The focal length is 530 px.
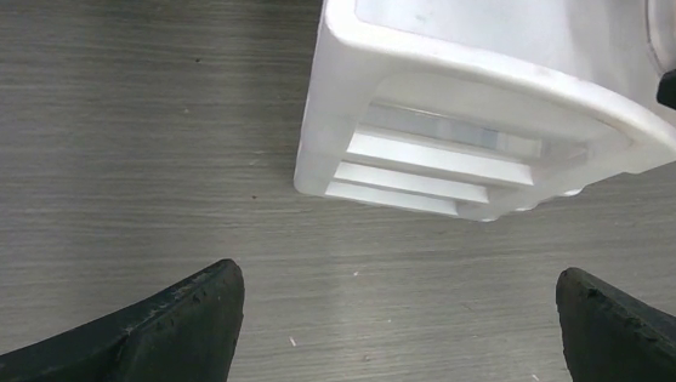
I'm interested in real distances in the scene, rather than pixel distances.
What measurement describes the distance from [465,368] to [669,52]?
0.294 meters

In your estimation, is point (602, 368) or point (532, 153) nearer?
point (602, 368)

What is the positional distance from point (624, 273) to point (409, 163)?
0.914 ft

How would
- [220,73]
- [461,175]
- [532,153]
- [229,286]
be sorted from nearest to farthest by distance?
[229,286] < [532,153] < [461,175] < [220,73]

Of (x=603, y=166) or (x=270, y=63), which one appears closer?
(x=603, y=166)

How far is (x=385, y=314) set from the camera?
1.341 ft

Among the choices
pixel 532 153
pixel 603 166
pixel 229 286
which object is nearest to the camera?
pixel 229 286

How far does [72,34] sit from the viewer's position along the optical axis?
16.64 inches

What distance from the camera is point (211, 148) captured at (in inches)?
16.46

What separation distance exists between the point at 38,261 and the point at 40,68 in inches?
5.56

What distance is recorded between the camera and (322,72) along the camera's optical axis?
0.191 meters

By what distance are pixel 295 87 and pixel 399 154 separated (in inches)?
7.04

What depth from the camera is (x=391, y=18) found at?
0.230 meters

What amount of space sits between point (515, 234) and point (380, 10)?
267 mm

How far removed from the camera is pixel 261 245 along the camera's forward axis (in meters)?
0.409

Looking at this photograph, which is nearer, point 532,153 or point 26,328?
point 532,153

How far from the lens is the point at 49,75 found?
0.415m

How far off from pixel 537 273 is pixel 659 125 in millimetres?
257

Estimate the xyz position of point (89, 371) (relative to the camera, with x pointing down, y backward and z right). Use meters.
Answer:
(0.027, -0.080, -0.036)

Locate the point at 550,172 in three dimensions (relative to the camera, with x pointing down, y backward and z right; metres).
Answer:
(-0.010, -0.270, 0.114)

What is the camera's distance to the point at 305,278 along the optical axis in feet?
1.337

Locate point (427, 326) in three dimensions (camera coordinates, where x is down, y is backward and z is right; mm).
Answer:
(109, -410, 72)

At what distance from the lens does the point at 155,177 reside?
410 mm
